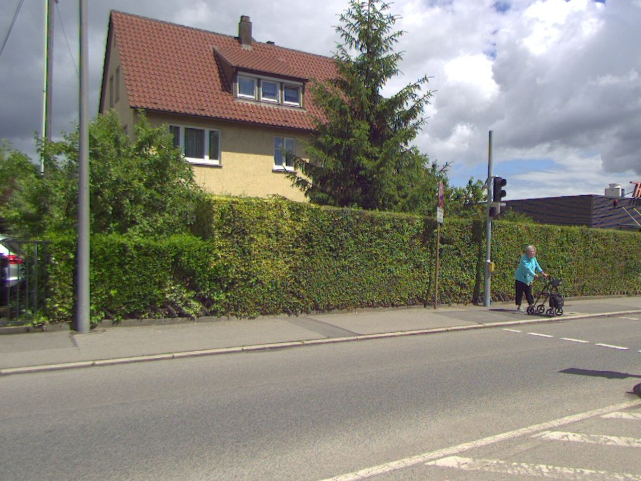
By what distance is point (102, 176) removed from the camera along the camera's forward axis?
383 inches

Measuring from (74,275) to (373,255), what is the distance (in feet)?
19.2

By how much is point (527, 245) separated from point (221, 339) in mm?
7526

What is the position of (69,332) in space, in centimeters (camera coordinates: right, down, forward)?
(-381, 135, 895)

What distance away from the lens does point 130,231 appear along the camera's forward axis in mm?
9832

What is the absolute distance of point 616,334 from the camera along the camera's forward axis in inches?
371

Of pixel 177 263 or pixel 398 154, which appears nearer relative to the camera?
pixel 177 263

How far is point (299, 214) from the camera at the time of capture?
1124 centimetres

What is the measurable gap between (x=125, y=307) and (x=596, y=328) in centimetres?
836

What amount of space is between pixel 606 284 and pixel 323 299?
1023 cm

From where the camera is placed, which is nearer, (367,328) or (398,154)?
(367,328)

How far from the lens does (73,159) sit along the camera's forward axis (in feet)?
30.6

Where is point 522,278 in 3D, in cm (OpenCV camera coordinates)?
(469, 85, 1271)

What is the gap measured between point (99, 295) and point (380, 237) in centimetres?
573

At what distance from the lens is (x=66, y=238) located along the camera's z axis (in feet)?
30.6

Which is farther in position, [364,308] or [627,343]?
[364,308]

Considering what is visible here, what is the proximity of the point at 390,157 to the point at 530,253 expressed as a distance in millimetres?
4635

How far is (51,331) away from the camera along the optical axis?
355 inches

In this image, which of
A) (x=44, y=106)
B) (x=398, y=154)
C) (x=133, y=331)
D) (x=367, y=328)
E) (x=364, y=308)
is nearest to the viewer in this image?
(x=133, y=331)

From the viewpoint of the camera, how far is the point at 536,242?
49.4 feet

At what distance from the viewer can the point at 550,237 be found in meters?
15.4

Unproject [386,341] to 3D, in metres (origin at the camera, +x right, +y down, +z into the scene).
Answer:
(1.06, 1.53, 8.78)

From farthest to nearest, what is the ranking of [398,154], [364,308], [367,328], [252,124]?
1. [252,124]
2. [398,154]
3. [364,308]
4. [367,328]
